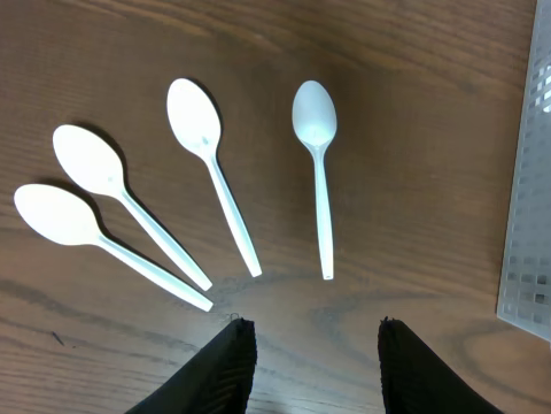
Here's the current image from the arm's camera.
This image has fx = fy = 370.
Out of the surface at (224,357) and the surface at (489,254), which is closer in?
surface at (224,357)
How far off is the surface at (326,50) from the surface at (224,357), in mm? Leave out the unit.
308
How much distance separates the camera from the surface at (326,50), in mm? Leave out the unit.
325
Tell me the distance from the viewpoint to the surface at (395,221). Report lengths in mm. Leave out the unit.
307
Distance of the surface at (289,27) from the lens, in mm? Leave out the unit.
328
Report the depth value at the surface at (136,178). Report lengths in mm. Leave out the unit.
315
